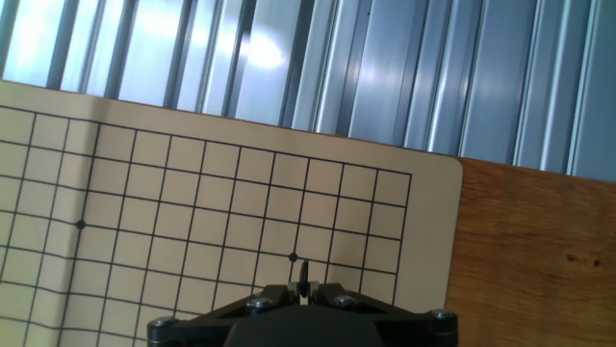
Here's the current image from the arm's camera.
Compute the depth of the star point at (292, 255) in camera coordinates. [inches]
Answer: 12 inches.
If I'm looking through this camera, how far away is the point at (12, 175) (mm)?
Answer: 290 millimeters.
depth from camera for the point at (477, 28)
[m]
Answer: 0.31 meters.
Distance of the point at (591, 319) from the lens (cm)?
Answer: 30 centimeters.
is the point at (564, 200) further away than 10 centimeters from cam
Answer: Yes.
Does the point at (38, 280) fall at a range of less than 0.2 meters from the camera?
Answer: No.
